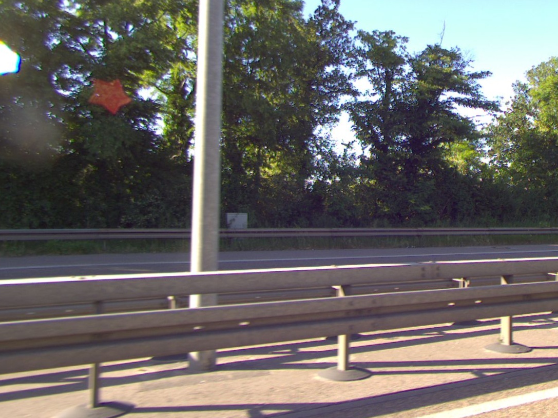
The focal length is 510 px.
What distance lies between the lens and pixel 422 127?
23.9m

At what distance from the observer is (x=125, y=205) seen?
19.8 meters

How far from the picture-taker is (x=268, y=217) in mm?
22900

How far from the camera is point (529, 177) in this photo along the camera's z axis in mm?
28290

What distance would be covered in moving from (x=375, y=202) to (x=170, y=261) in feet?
43.3

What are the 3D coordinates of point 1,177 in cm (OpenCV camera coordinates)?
(-925, -103, 1906)

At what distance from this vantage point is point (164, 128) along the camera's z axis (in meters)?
24.1

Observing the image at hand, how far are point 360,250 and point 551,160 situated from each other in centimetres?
1718

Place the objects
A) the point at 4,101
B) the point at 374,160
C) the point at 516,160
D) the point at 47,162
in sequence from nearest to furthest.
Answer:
the point at 4,101 → the point at 47,162 → the point at 374,160 → the point at 516,160

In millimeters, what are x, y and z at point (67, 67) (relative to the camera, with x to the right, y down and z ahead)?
(-7328, -4825, 19398)

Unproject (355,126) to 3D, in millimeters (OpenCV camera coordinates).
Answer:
(4030, -4144, 26146)

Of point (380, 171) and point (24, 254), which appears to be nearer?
point (24, 254)

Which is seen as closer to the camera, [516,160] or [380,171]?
[380,171]

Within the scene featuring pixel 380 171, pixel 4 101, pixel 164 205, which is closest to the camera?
pixel 4 101

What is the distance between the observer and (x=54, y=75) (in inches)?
842

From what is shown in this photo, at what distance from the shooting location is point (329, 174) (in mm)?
22659

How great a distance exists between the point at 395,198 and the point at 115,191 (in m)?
12.4

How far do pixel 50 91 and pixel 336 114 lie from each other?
1315cm

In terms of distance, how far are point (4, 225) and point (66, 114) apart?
13.7ft

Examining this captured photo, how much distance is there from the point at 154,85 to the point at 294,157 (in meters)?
9.09

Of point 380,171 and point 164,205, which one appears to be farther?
point 380,171

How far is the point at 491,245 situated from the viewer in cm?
1931

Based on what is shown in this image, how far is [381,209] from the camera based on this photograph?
24417mm
